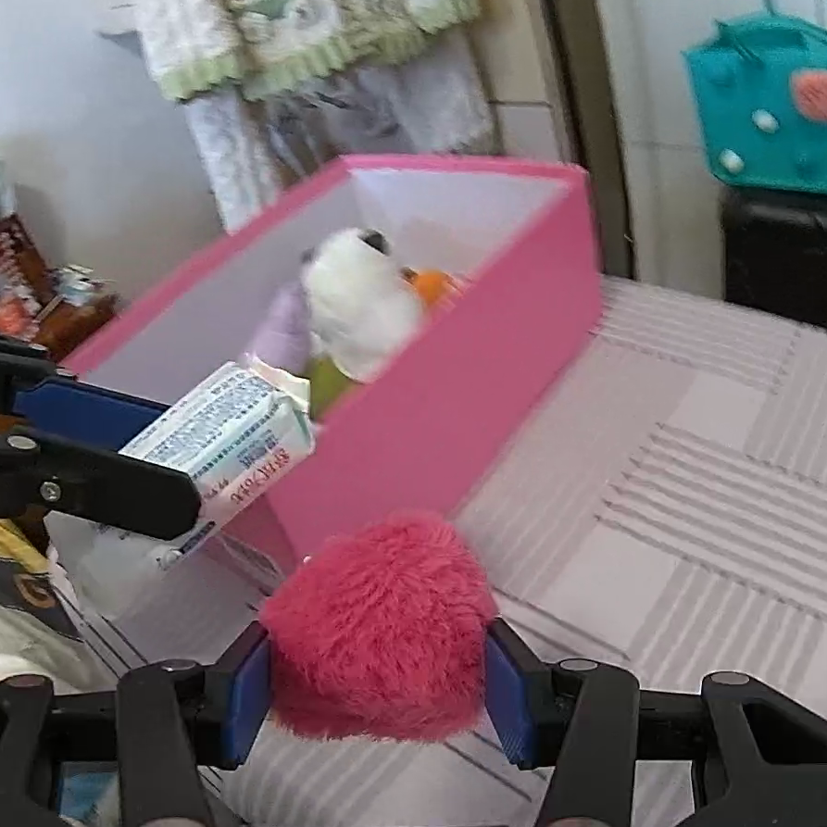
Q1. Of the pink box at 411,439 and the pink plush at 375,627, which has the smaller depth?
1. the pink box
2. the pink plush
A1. 2

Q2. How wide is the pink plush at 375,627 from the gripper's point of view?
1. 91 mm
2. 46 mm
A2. 2

